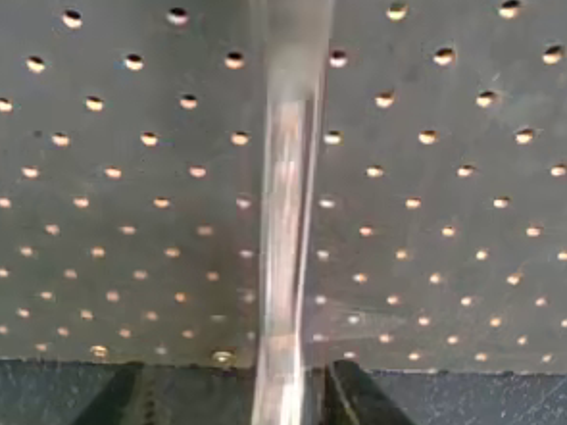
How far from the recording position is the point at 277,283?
0.728 ft

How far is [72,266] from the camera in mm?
224

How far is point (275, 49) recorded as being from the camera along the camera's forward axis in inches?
5.97

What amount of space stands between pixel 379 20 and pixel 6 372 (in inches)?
8.89

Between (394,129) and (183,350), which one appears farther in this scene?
(183,350)

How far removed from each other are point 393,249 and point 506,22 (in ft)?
0.288

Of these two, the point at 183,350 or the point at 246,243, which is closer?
the point at 246,243

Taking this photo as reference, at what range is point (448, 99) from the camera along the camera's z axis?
16.7 centimetres

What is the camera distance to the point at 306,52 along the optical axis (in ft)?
0.505

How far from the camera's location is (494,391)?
0.272 m

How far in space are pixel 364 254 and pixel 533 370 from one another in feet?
0.350

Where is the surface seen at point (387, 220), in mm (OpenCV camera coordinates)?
(32, 2, 203)

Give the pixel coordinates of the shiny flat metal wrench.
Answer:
[283, 170]

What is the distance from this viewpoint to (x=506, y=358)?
0.873 feet

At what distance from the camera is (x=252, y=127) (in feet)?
0.572

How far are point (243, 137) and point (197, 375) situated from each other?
0.135 metres

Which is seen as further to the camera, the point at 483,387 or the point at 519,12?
the point at 483,387

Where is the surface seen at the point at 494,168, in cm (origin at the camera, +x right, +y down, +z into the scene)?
(6.0, -1.3, 18.6)
